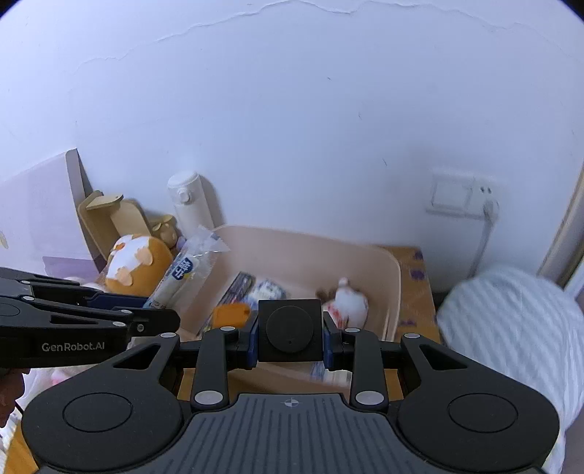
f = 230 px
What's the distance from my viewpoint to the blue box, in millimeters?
No blue box in view, so I can't say.
